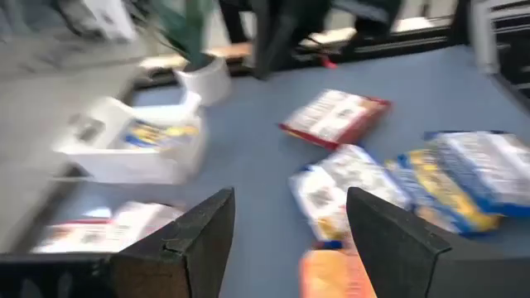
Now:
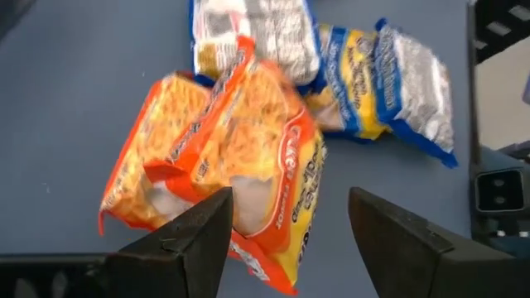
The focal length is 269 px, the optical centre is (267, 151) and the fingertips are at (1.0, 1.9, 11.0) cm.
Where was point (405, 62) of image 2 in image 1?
[472, 153]
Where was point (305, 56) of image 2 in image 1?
[390, 194]
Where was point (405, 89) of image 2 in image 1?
[489, 177]
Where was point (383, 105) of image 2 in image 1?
[481, 198]
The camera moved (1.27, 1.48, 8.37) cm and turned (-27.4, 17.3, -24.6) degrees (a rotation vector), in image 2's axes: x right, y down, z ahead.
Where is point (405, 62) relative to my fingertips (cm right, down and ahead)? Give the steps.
Same point in image 1: (472, 153)
Lens distortion: small, but there's too little parallax to triangulate reliably
Depth by eye ≈ 25.7 cm
Right of the camera ≈ 13.3 cm
Down from the camera ≈ -8.6 cm
From the fingertips = (right, down, depth) - fingertips = (13.3, -8.6, 25.7) - (1.0, 1.9, 11.0) = (12.3, -10.5, 14.7) cm
Between the fingers? no
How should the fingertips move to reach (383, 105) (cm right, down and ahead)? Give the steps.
Same point in image 1: (481, 198)
Lens distortion: small, but there's too little parallax to triangulate reliably
Depth by eye ≈ 23.6 cm
Right of the camera = (x - centre x) * depth / focal length = (383 - 267) * 23.6 / 269 = 10.2 cm
Down from the camera = (y - centre y) * depth / focal length = (105 - 151) * 23.6 / 269 = -4.0 cm
From the fingertips = (right, down, depth) - fingertips = (10.2, -4.0, 23.6) - (1.0, 1.9, 11.0) = (9.2, -5.9, 12.6) cm
Between the fingers? no
